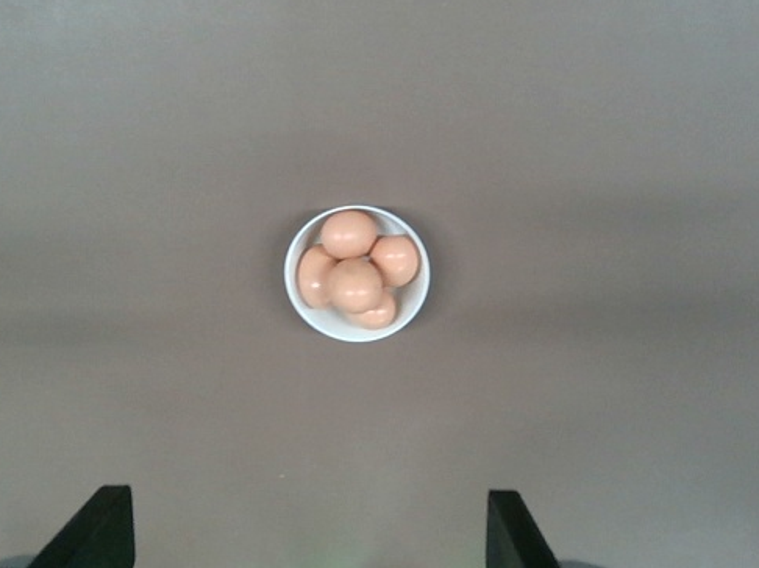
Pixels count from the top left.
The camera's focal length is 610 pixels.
From the tips of the fingers, how far is it to the egg at column 349, row 233?
[a] 0.110 metres
[b] 0.588 metres
[c] 0.192 metres
[d] 0.336 metres
-> d
From the tips of the fingers, how far is it to the white bowl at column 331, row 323?
[a] 3.252 metres
[b] 1.559 metres
[c] 0.748 metres
[d] 0.358 metres
-> d
